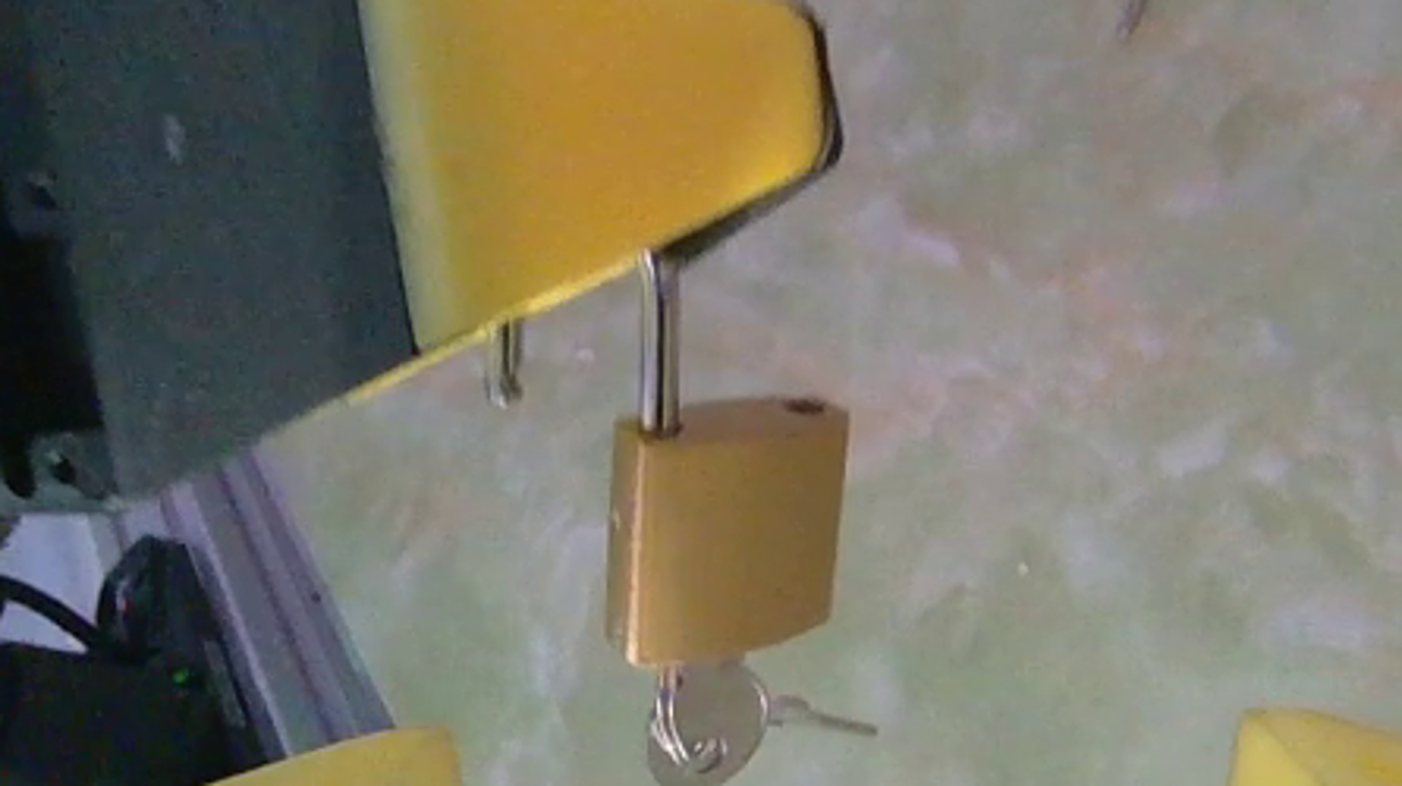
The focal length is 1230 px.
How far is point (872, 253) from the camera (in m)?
0.295
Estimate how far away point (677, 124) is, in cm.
10.2
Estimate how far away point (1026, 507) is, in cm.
24.0
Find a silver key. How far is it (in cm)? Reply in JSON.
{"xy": [712, 708], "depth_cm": 13.2}
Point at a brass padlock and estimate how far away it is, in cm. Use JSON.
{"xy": [727, 488], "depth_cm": 12.2}
